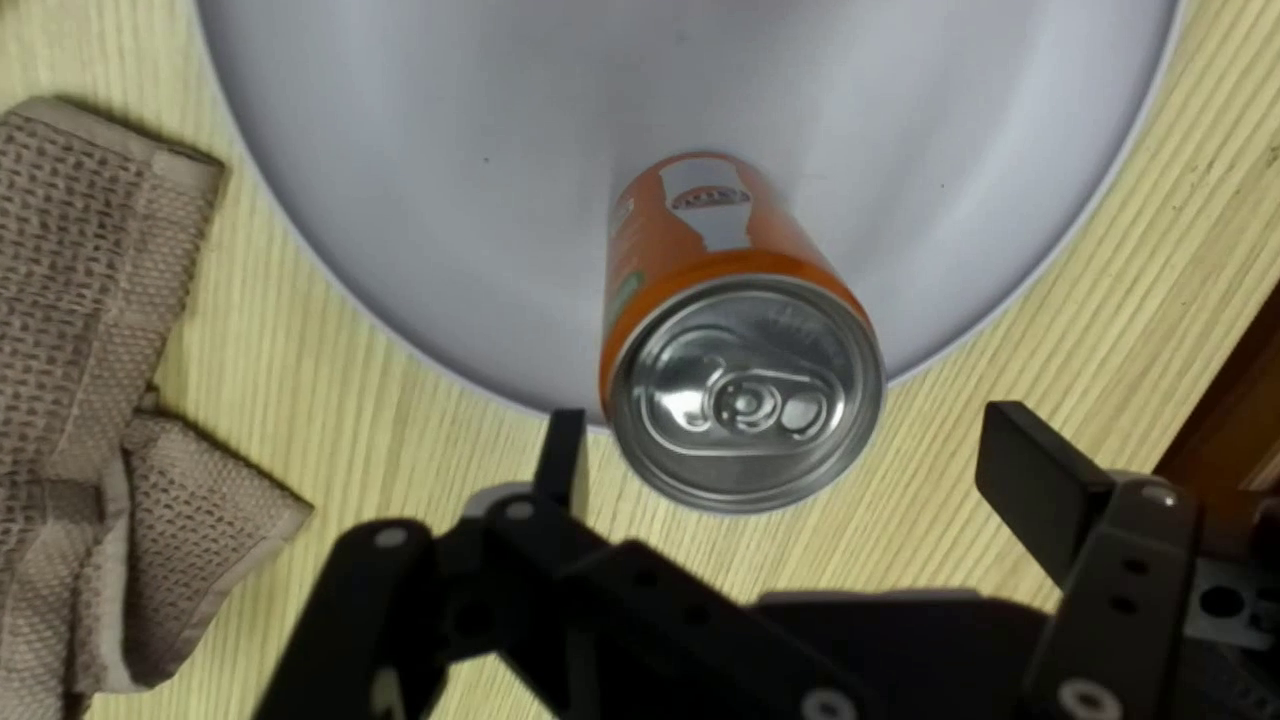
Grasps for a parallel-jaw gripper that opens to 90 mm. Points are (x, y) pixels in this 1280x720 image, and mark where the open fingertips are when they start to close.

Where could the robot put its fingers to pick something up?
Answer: [[566, 382], [893, 283]]

